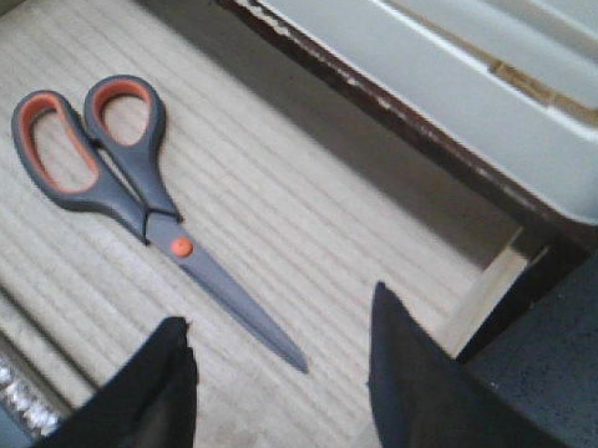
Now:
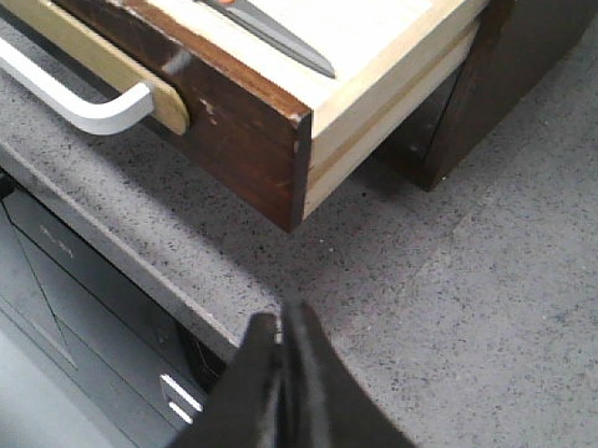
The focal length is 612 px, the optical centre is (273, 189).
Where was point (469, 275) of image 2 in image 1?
out of view
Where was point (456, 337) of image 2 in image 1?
out of view
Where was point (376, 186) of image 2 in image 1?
hidden
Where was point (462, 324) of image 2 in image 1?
out of view
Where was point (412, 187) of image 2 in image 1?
hidden
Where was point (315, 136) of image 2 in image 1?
out of view
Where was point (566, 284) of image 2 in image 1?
out of view
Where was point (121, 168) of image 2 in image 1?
hidden
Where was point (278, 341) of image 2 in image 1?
on the gripper
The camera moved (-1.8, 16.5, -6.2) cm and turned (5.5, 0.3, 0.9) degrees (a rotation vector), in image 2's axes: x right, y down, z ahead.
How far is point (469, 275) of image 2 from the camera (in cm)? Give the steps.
In image 1: out of view, so can't triangulate
Depth ≈ 39.1 cm
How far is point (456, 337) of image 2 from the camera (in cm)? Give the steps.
In image 1: out of view, so can't triangulate
Depth ≈ 36.4 cm
